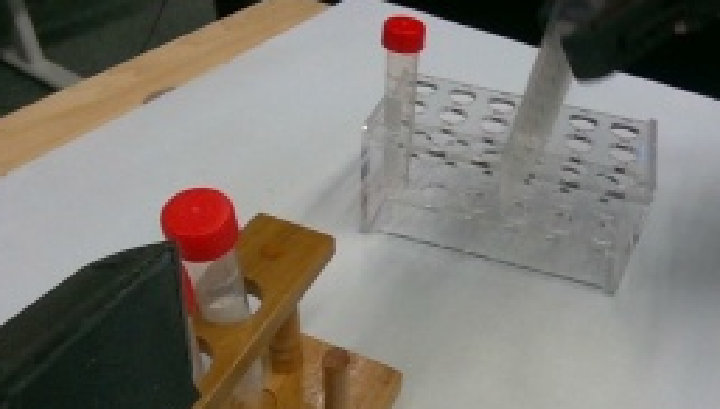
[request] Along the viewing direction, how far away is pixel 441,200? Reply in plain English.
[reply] Pixel 441,200 sits about 34.1 centimetres away.
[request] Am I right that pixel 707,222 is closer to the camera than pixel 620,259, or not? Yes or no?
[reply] No.
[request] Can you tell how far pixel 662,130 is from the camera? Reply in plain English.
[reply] Somewhere near 47.2 centimetres.
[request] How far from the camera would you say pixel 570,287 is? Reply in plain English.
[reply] Around 33.8 centimetres.
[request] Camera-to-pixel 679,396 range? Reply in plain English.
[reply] Somewhere near 27.9 centimetres.
